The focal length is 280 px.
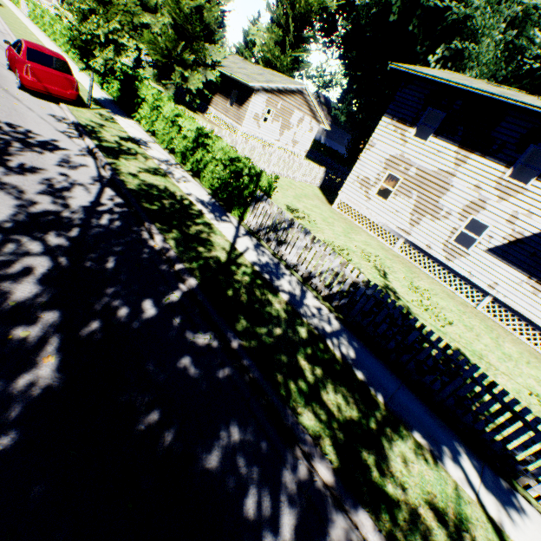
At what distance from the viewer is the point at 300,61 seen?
1252 inches

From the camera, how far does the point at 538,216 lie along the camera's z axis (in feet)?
39.0

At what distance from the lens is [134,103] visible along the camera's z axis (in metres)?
14.0

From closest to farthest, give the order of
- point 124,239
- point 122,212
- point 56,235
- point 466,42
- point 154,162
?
point 56,235
point 124,239
point 122,212
point 154,162
point 466,42

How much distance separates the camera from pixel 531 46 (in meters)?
23.2

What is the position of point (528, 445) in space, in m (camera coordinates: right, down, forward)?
(4.65, 3.14, 4.97)

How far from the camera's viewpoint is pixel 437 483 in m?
4.30

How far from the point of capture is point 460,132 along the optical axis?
1356 centimetres

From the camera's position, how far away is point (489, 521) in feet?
13.6

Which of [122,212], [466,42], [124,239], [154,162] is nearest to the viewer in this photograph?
[124,239]

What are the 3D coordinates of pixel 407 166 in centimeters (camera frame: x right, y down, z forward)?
(765, -581, 1530)

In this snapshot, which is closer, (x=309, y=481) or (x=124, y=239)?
(x=309, y=481)

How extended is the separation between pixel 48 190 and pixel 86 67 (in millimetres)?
9063

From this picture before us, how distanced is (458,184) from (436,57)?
15.6 meters

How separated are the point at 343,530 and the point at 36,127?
12.7 metres

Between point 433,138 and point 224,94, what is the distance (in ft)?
68.1

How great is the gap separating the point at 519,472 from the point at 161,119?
16223 millimetres

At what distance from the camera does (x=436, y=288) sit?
1371cm

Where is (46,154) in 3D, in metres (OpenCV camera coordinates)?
(-6.18, -3.20, 7.71)

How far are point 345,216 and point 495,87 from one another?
9.90 metres

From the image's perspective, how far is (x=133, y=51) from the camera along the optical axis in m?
11.3

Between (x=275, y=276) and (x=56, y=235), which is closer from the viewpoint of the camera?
(x=56, y=235)

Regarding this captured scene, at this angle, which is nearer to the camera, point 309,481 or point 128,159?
point 309,481
